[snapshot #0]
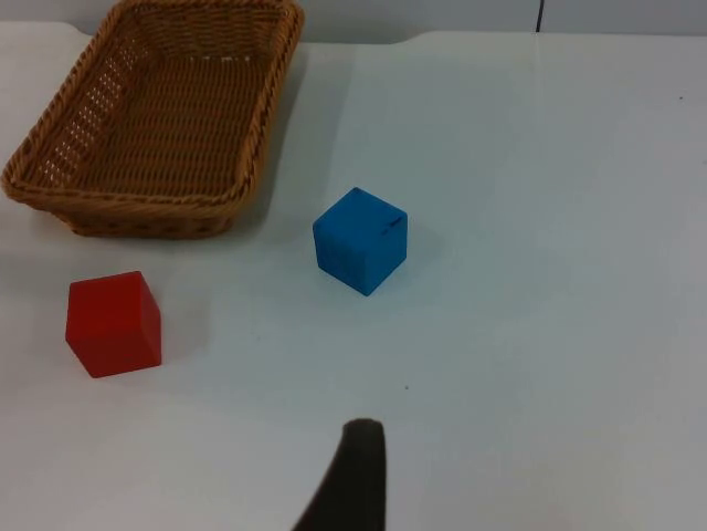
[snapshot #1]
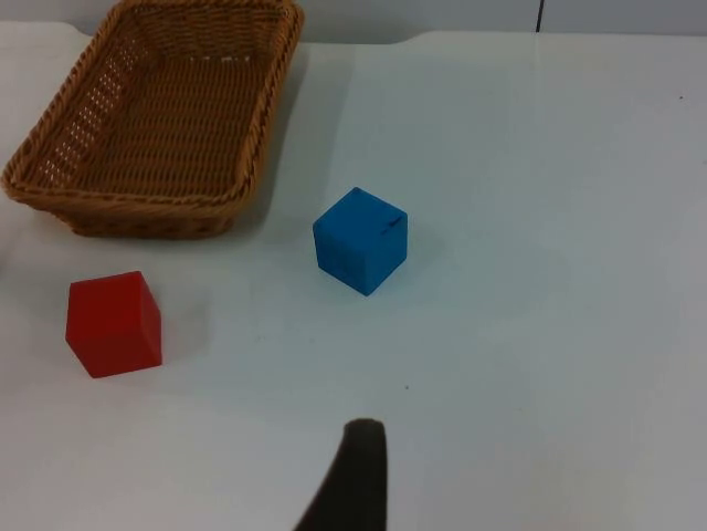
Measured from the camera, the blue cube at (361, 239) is 46.8 cm away.
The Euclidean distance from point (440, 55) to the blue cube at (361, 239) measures 31.4 cm.
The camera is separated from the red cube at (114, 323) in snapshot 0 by 43.0 cm.
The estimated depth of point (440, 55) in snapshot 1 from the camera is 69.3 cm.
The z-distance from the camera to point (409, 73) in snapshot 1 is 67.7 cm.
